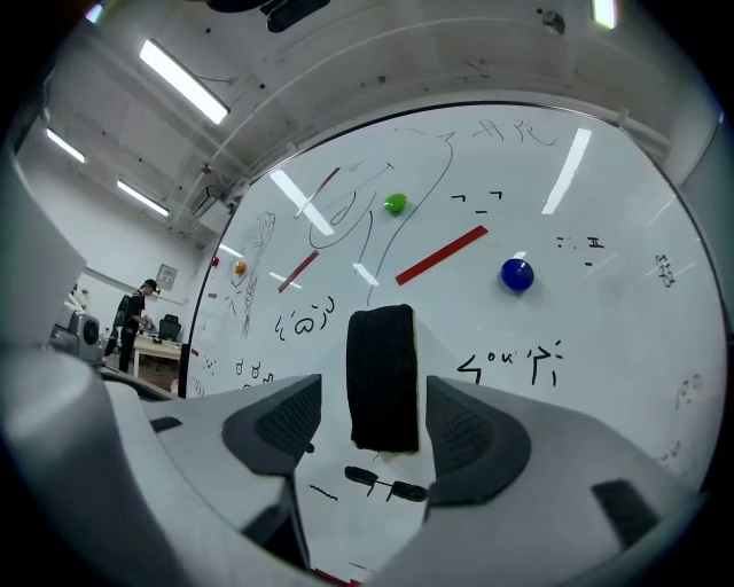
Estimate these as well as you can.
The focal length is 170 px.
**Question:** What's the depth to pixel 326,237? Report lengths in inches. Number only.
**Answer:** 9.0

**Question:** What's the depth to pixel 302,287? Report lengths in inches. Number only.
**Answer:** 8.5

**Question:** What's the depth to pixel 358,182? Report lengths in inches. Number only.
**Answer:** 9.8

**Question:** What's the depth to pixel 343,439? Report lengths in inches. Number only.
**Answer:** 5.4

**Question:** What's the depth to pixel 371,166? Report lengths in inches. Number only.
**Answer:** 9.9

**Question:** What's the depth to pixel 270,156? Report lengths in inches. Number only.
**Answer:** 67.0

